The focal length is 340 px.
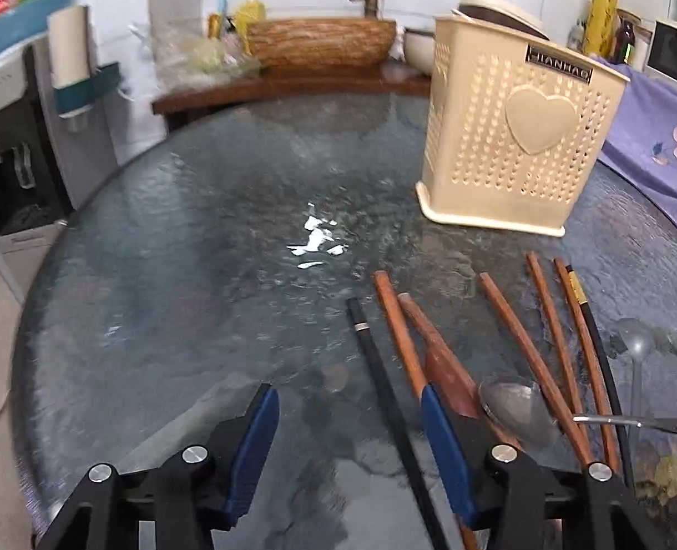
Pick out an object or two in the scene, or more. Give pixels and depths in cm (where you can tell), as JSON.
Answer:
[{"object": "woven basin", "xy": [319, 40], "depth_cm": 61.1}, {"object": "round glass table", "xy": [197, 282]}, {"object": "metal spoon", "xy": [519, 413], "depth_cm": 12.8}, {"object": "black chopstick", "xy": [397, 427], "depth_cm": 14.3}, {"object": "cream utensil holder", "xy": [516, 132], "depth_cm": 19.5}, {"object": "water dispenser", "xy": [14, 149]}]

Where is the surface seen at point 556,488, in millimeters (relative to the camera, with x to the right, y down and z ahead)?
(53, 51, 58)

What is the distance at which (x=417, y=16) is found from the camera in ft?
2.904

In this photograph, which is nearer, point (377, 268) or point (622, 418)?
point (622, 418)

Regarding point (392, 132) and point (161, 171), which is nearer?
point (161, 171)

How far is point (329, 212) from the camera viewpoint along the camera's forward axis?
0.265 meters

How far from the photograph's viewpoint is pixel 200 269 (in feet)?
0.713

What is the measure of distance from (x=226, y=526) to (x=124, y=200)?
0.328 meters

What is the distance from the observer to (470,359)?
6.67 inches

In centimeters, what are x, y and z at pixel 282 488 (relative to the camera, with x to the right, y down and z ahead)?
(-2.4, 8.9, 12.1)

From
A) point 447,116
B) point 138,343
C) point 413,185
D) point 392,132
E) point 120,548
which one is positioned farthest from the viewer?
point 392,132

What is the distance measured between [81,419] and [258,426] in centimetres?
12.8

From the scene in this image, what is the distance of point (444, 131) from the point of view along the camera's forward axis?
8.18 inches

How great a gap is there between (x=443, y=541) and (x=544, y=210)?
24.7cm

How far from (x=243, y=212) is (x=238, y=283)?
0.268ft

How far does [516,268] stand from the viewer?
0.222m

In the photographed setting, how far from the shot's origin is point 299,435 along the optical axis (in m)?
0.140

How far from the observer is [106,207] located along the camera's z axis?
0.923 feet
